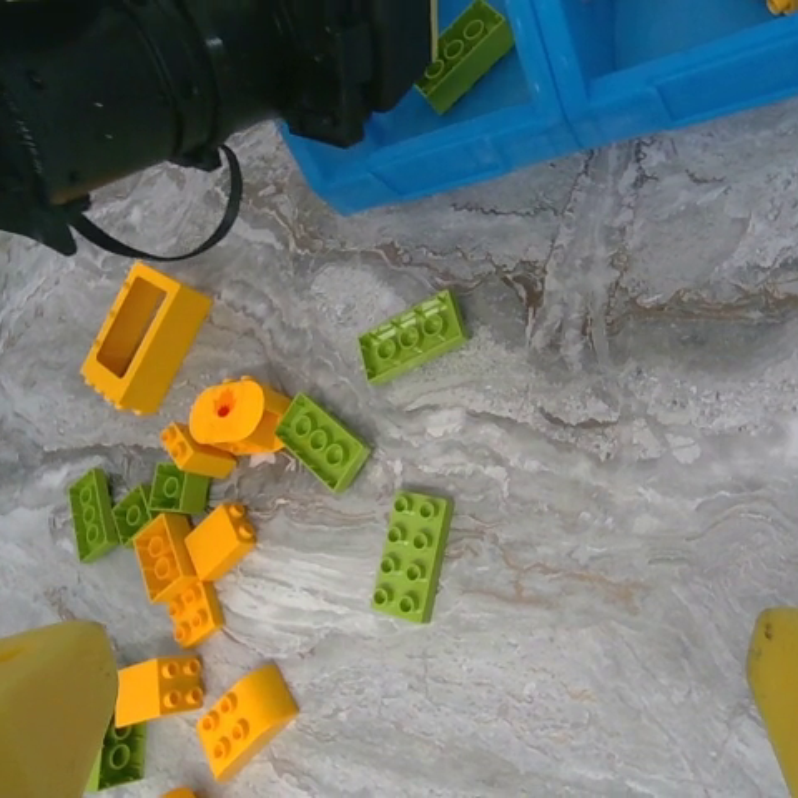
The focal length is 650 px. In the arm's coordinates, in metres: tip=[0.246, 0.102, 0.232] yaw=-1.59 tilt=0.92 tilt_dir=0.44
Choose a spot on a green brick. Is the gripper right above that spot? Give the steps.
Green brick: at (464, 54)
Where the gripper would land: (694, 635)
Offset right in the image ≈ -0.074 m
Offset up in the image ≈ 0.332 m
Image right, in the arm's axes = (cos(yaw), sin(yaw)) = (cos(-1.59), sin(-1.59)) = (-0.019, -1.000)
Image up, in the arm's axes = (-sin(yaw), cos(yaw)) = (1.000, -0.019)
Move = offset right * image right + offset up * image up = -0.074 * (-0.019, -1.000) + 0.332 * (1.000, -0.019) = (0.333, 0.068) m
Goal = tip + move = (0.246, 0.102) + (0.333, 0.068) = (0.579, 0.170) m
Distance to move = sqrt(0.333^2 + 0.068^2) = 0.340 m
Lined up (within 0.02 m)? 0.340 >= 0.02, so no
